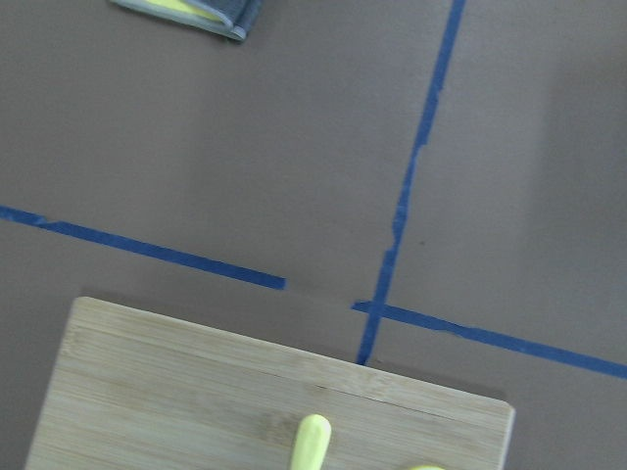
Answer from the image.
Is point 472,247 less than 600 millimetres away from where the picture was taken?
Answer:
yes
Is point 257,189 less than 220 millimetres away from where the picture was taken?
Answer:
no
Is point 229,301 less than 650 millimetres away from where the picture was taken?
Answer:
yes
